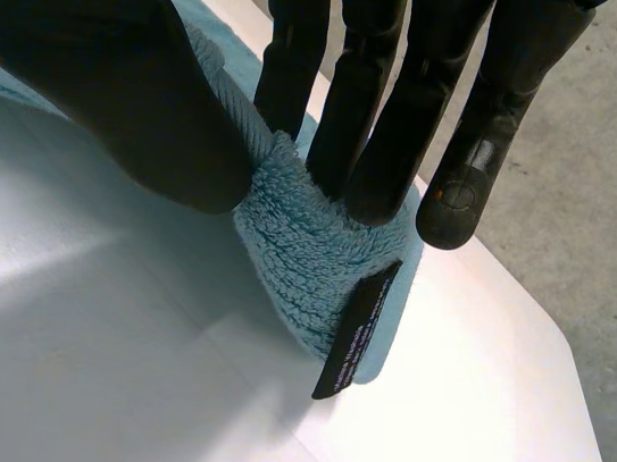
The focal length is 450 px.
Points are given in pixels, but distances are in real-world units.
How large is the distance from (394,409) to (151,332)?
14.1cm

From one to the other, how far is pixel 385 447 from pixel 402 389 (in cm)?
4.8

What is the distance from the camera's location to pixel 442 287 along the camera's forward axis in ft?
1.372

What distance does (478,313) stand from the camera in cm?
43.9

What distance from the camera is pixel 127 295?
17.1 centimetres

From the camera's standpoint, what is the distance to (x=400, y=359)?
0.279 m

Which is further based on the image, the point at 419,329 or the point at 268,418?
the point at 419,329

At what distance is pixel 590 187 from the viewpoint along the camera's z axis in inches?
23.55

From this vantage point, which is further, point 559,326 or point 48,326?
point 559,326

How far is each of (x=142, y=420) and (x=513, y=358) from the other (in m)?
0.380

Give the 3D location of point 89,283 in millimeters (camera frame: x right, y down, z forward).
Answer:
(-80, 19, 163)

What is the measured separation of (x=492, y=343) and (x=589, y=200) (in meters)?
0.317

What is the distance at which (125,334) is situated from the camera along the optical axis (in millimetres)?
160

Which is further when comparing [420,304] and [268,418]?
[420,304]

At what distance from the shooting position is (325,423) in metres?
0.199

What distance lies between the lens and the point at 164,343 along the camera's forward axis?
169mm

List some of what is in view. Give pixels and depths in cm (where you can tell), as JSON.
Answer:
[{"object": "table", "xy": [84, 400], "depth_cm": 13.8}, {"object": "towel", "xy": [301, 262]}, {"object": "black label", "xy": [355, 329]}]

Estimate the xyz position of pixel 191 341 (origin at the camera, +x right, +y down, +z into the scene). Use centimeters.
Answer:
(-4.7, 4.4, 17.8)
